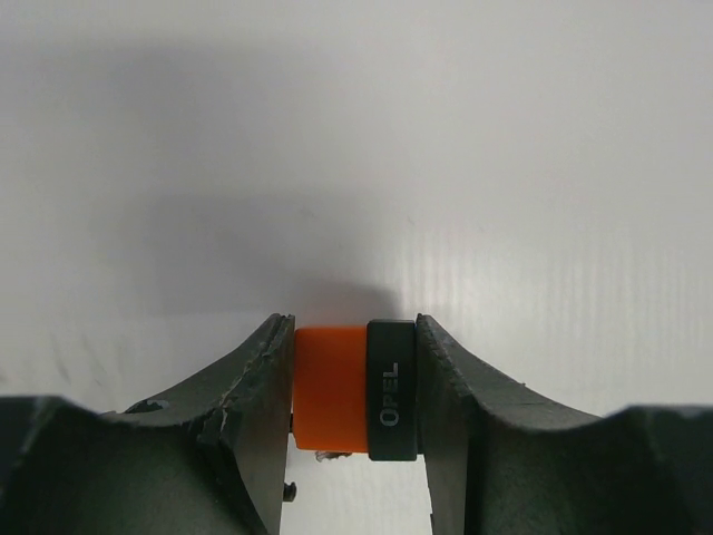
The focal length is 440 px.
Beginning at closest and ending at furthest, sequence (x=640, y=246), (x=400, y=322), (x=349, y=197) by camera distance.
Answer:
(x=400, y=322), (x=349, y=197), (x=640, y=246)

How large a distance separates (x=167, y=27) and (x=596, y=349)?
20.4 cm

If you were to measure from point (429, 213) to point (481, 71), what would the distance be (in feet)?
0.185

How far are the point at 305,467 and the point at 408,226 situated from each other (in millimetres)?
100

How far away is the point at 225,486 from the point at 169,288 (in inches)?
3.85

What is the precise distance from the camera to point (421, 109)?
0.160 metres

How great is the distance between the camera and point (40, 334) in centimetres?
14.8

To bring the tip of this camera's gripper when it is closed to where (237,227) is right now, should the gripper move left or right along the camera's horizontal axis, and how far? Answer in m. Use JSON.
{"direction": "left", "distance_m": 0.042}

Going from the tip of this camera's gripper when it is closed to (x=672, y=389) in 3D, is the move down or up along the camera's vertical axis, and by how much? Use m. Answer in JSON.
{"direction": "down", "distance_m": 0.034}

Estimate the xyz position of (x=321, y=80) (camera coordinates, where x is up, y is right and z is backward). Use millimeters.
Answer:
(68, -13, -154)

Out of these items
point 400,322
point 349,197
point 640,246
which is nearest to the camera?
point 400,322

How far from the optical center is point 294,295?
16.0cm

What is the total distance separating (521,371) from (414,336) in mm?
67

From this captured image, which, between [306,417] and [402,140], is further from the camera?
[402,140]

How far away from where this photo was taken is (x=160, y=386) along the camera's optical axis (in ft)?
0.512

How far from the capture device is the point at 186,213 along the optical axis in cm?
15.1

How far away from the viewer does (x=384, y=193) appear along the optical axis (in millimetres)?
161

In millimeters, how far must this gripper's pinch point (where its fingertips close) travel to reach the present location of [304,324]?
23

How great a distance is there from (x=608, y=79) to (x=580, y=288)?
8.3cm

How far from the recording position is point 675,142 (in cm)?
17.8

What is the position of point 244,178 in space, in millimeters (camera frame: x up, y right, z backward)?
(33, -39, -153)

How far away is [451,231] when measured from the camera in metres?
0.167

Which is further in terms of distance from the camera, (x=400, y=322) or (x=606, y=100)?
(x=606, y=100)

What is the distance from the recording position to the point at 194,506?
64mm

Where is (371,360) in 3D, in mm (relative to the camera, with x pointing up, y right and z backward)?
(-28, 5, -136)

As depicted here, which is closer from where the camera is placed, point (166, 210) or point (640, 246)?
point (166, 210)

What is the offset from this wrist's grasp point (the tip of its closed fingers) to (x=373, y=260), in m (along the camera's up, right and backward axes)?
(0.022, 0.006, -0.014)
